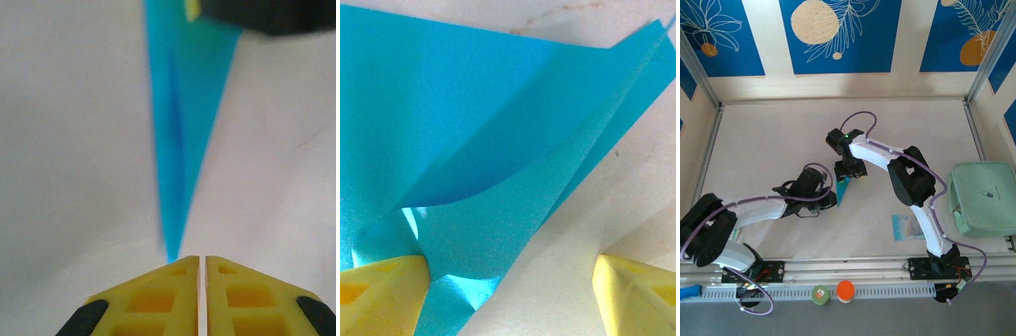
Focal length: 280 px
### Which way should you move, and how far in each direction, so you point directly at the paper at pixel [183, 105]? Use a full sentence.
The alignment correction needed for the paper at pixel [183, 105] in the gripper's own frame is 1 cm to the left and 4 cm up.

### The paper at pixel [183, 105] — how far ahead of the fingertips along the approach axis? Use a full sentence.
Ignoring sideways offset, the paper at pixel [183, 105] is ahead of the fingertips along the gripper's axis by 5 cm.

